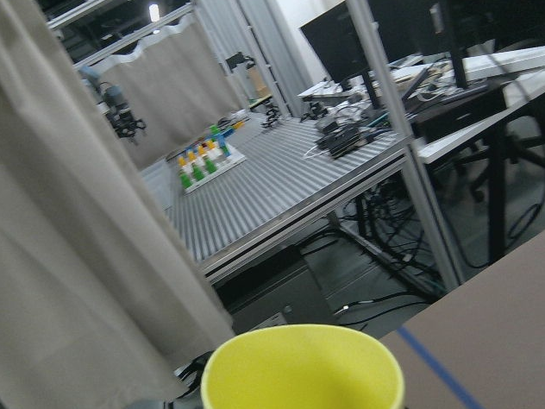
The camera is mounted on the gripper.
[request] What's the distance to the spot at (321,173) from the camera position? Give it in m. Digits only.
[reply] 1.131
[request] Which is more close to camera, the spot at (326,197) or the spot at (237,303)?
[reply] spot at (326,197)
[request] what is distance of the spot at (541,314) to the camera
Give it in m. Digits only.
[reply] 0.384
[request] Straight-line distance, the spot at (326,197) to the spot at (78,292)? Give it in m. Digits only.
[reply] 0.618
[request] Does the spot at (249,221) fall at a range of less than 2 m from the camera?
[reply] yes
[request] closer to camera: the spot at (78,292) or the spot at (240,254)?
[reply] spot at (78,292)
